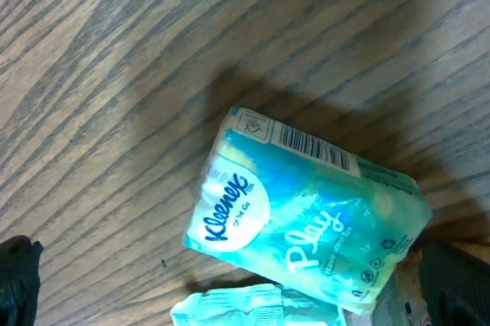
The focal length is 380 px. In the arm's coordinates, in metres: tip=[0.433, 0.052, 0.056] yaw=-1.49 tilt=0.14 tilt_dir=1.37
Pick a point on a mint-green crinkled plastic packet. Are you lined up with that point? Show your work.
Mint-green crinkled plastic packet: pixel (308, 215)
Where the gripper would land: (252, 184)
Error right in the image ≈ 0.019 m
Error up in the image ≈ -0.011 m
Image right, in the arm's axes = (cos(yaw), sin(yaw)) = (cos(-1.49), sin(-1.49)) = (0.081, -0.997)
Image up, in the arm's axes = (-sin(yaw), cos(yaw)) = (0.997, 0.081)
Move = error right * image right + error up * image up = 0.019 * (0.081, -0.997) + (-0.011) * (0.997, 0.081) = (-0.009, -0.020) m
New position = tip + move = (0.433, 0.052) + (-0.009, -0.020) = (0.424, 0.032) m
Distance to move = sqrt((-0.009)^2 + (-0.020)^2) = 0.022 m
Lined up (within 0.02 m)? 0.022 >= 0.02, so no
